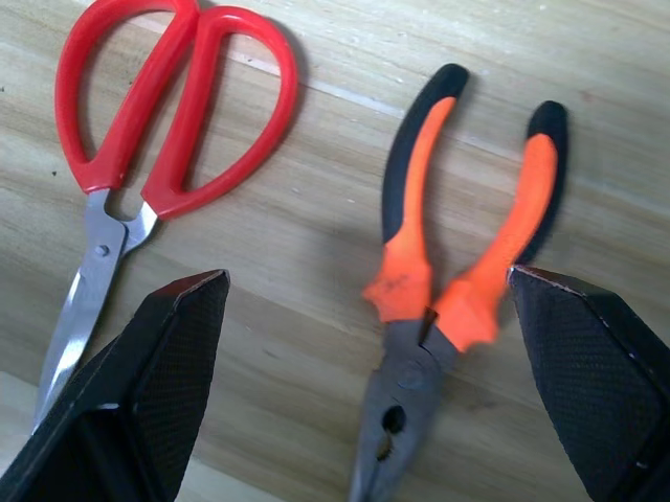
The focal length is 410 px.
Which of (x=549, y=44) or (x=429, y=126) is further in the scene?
(x=549, y=44)

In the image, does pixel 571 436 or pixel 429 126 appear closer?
pixel 571 436

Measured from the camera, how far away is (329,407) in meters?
0.139

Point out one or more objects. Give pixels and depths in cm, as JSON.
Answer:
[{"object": "orange-and-black pliers", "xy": [461, 283], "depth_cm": 12.8}]

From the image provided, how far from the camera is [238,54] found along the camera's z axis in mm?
158

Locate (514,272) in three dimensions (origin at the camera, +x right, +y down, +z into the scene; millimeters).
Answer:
(45, 6, 100)

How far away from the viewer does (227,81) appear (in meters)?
0.157

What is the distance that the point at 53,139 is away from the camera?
0.156 metres

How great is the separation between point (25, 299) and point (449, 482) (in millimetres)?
161

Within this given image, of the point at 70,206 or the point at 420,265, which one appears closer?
the point at 420,265

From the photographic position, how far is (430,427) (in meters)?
0.137

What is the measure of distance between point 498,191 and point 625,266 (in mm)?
50

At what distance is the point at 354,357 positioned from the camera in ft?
0.463

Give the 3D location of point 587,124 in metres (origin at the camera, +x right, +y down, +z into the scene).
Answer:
(0.095, -0.046, 0.151)

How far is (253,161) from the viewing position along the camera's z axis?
14.4cm

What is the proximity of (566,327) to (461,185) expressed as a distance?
0.262 feet

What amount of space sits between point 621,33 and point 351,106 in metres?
0.108

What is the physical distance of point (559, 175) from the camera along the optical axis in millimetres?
135
